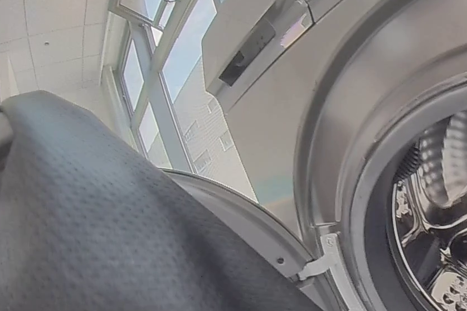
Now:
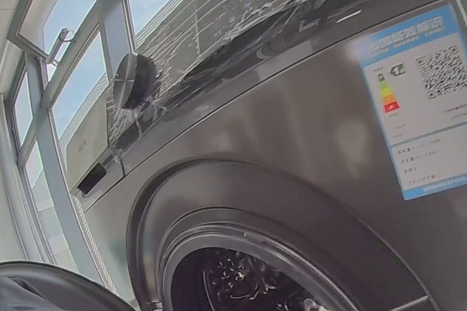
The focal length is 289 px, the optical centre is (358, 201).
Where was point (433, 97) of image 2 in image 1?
moved
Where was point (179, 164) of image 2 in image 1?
out of view
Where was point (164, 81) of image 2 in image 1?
out of view
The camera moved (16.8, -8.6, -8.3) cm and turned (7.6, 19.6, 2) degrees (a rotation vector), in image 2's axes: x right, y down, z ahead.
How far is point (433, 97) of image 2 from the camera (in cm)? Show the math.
In image 1: it moved, so can't triangulate
Depth by eye ≈ 16.9 cm
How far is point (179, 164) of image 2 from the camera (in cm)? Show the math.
In image 1: out of view, so can't triangulate
Depth by eye ≈ 25.6 cm
